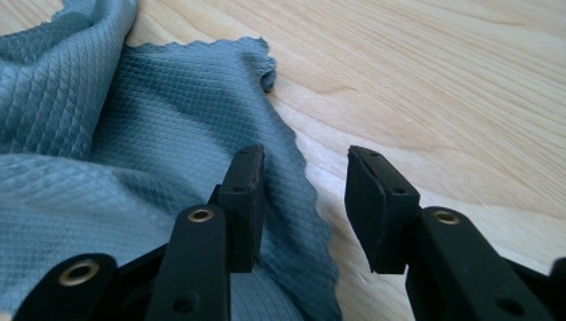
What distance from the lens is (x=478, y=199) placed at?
4.63 inches

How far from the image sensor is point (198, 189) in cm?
11.0

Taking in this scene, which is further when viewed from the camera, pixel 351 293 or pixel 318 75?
pixel 318 75

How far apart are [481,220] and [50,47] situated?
196 millimetres

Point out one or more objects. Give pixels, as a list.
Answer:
- cloth (134,166)

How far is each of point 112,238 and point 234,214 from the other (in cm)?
5.4

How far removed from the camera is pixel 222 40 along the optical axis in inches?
6.08

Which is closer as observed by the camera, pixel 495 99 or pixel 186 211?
pixel 186 211

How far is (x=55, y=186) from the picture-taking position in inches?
3.85

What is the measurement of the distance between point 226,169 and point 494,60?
148 millimetres

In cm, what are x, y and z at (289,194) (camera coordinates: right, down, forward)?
(0.2, 1.2, 10.2)

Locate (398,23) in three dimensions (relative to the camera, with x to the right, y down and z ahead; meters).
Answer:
(0.066, -0.077, 0.164)

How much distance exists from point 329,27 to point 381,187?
12.3cm

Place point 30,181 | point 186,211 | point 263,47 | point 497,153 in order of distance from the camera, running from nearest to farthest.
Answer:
point 186,211
point 30,181
point 497,153
point 263,47

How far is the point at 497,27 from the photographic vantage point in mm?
160

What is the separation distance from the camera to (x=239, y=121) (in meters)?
0.122

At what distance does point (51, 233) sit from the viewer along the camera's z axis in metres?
0.098

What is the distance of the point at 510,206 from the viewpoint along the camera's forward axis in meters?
0.116
